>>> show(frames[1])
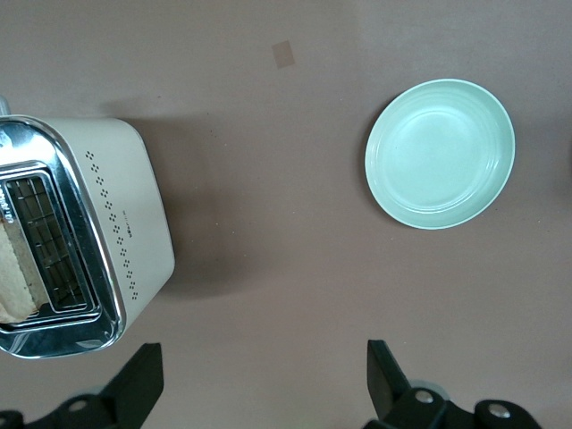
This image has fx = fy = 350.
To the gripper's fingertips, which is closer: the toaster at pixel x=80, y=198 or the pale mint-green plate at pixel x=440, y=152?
toaster
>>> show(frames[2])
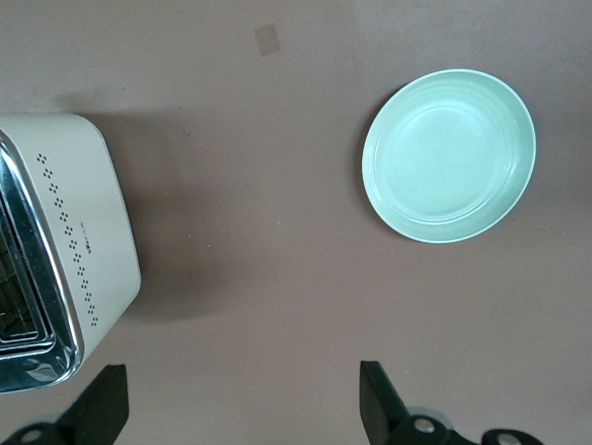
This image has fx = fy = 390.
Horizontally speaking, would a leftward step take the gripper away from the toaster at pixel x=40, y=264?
nope
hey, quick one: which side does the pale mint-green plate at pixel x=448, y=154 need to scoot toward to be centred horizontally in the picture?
left
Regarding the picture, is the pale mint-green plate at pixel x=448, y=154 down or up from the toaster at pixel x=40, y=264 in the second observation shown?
up
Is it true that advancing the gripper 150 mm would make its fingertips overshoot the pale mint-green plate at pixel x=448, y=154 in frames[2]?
nope
